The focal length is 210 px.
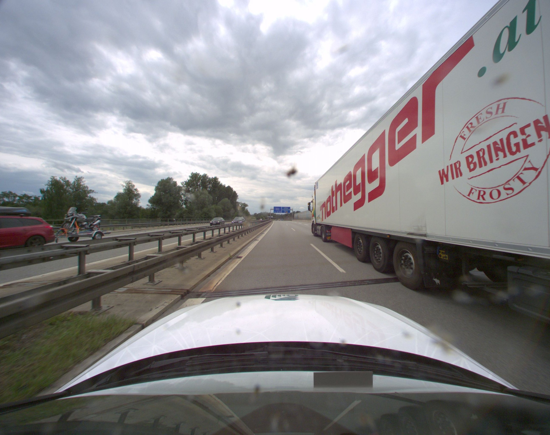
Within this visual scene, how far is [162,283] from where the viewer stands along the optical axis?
4565mm

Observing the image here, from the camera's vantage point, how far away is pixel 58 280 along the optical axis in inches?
158

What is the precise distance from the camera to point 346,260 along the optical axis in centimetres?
730

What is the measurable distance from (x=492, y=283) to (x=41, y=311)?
523 centimetres

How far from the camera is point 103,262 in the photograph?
5.93m

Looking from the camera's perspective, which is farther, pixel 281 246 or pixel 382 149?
pixel 281 246

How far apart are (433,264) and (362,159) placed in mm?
3661

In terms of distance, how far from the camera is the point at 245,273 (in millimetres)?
5832

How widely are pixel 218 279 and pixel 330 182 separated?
7.35m

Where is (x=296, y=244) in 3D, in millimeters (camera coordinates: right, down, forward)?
(1025, 1605, 11830)

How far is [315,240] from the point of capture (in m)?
13.4

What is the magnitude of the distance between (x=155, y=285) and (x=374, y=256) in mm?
5599

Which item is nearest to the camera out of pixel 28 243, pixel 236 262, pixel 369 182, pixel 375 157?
pixel 375 157

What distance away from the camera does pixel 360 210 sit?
259 inches

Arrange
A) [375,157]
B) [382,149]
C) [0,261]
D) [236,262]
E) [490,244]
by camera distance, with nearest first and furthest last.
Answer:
[490,244], [0,261], [382,149], [375,157], [236,262]

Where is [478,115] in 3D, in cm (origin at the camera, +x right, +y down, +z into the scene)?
(254, -126, 262)

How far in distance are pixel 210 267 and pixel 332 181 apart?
6676 millimetres

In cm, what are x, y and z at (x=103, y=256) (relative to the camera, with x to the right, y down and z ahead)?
(-588, 134, 691)

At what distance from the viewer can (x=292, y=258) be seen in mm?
7870

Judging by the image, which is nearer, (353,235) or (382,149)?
(382,149)

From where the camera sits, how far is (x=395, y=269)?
191 inches

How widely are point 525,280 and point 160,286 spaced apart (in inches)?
228

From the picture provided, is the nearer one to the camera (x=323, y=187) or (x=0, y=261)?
(x=0, y=261)
